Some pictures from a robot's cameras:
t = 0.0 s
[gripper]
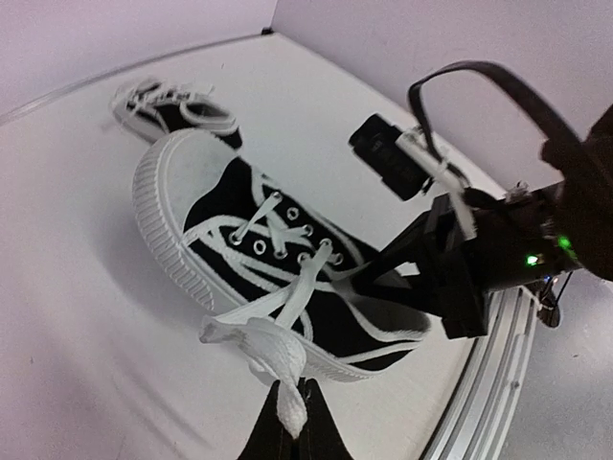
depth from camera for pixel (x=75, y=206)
0.317 m

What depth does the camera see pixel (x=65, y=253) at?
0.282 m

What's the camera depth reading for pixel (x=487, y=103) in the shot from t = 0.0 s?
0.569 m

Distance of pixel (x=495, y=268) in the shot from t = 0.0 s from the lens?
0.168 m

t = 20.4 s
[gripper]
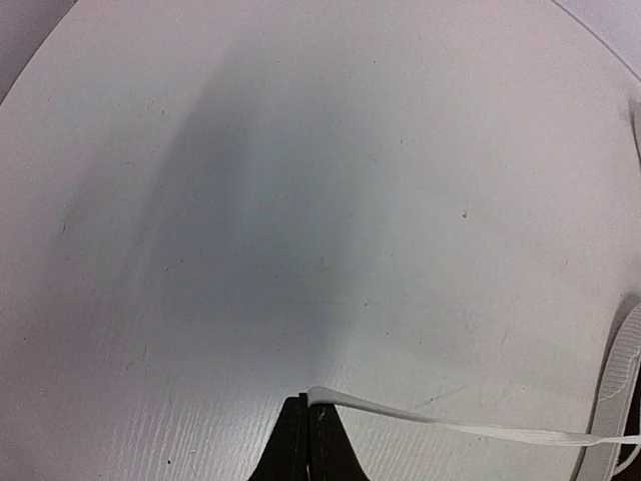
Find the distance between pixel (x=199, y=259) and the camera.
0.174 m

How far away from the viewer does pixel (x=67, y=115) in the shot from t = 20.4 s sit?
0.175 m

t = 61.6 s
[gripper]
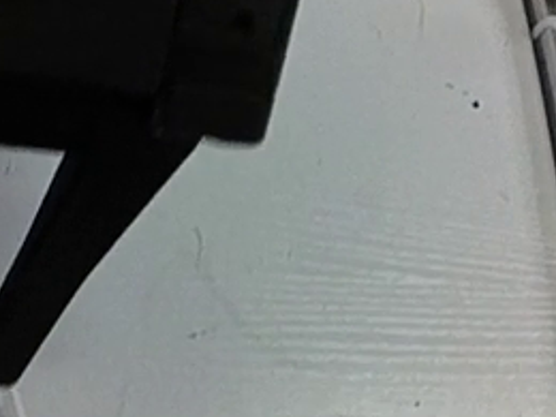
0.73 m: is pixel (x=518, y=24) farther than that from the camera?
no

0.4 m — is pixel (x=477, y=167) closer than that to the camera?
yes

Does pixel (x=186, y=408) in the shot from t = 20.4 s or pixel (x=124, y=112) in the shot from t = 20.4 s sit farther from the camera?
pixel (x=124, y=112) in the shot from t = 20.4 s

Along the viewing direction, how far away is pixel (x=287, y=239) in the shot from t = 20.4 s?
0.184 m

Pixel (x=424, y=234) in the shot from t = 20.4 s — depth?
0.199 m

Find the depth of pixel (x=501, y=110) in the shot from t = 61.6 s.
0.306 m

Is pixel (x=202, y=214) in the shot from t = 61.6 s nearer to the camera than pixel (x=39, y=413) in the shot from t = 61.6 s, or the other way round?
pixel (x=39, y=413) in the shot from t = 61.6 s

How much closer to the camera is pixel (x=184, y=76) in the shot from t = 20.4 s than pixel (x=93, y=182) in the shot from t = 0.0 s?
0.149 m

